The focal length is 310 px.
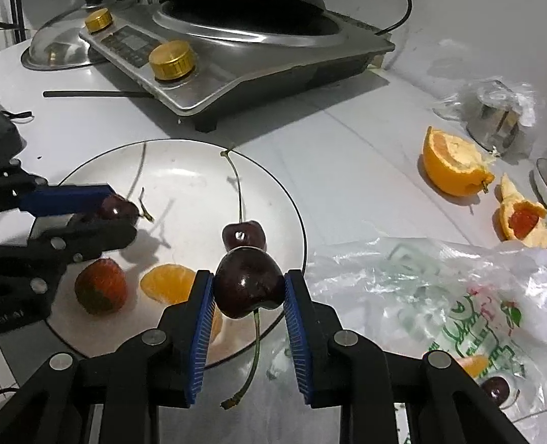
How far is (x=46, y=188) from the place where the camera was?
0.467 ft

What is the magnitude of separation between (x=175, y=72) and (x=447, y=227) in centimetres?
29.4

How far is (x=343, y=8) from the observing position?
0.52 m

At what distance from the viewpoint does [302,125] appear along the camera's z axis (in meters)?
0.35

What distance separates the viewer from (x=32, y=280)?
0.318ft

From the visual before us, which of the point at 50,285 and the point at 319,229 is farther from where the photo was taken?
the point at 319,229

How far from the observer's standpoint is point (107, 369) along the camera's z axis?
0.227 feet

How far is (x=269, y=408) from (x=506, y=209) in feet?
1.03

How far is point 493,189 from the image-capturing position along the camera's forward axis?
1.139 ft

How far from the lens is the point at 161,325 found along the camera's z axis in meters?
0.09

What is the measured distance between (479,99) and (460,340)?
361 millimetres

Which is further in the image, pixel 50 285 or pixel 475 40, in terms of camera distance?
pixel 475 40

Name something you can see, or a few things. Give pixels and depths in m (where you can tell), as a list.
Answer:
- strawberry (100, 287): 0.150 m
- clear plastic bag (481, 321)
- orange segment (474, 365): 0.164 m

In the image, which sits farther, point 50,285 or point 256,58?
point 256,58

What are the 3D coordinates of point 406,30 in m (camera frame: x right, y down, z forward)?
(0.263, -0.357, 0.476)

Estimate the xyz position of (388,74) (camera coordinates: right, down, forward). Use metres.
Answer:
(0.230, -0.280, 0.532)

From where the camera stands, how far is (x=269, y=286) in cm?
11.4

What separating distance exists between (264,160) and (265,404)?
21.6 centimetres
